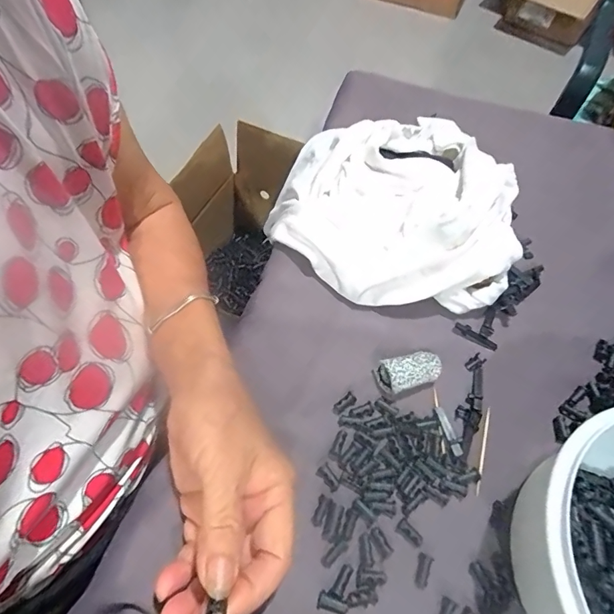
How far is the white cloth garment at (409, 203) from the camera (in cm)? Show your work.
Edge pixels: (264, 228), (513, 230)
Actual span: about 22.6 cm
Span in the image = sqrt((513 - 264)^2 + (230 - 228)^2) = 249 px
Focal length: about 420 px
Depth = focal length * actual span / span in the image = 420 * 22.6 / 249 = 38.1 cm
